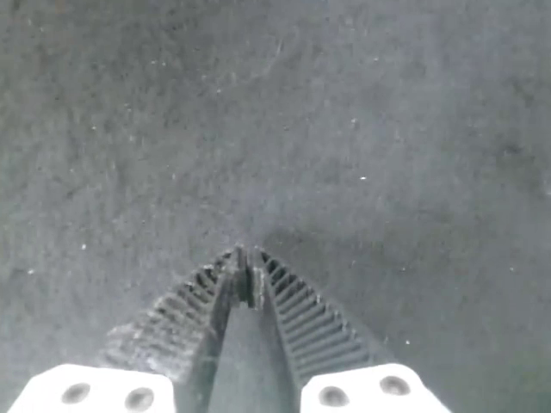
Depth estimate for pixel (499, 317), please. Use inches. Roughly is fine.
About 5 inches
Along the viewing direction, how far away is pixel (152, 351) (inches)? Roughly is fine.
About 3 inches
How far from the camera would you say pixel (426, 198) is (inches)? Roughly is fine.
About 5 inches
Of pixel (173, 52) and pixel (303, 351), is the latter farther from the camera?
No
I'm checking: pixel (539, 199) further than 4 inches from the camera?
Yes
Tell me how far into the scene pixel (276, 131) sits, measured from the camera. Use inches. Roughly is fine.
About 5 inches
